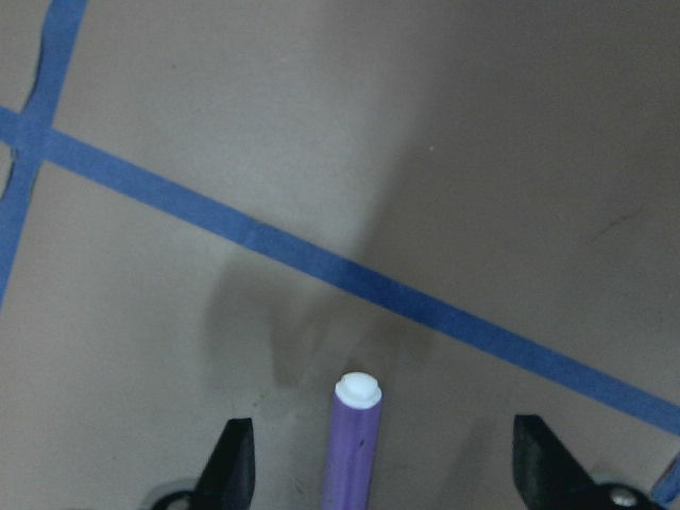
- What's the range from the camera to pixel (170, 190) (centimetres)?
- Roughly 14.8 cm.
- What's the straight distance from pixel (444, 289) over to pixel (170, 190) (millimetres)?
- Roughly 89 mm.
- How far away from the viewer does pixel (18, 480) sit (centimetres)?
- Roughly 18.0 cm.
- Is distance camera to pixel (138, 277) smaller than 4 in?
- No.
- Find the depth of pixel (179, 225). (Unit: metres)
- Roughly 0.151 m.
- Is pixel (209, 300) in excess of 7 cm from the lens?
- Yes.
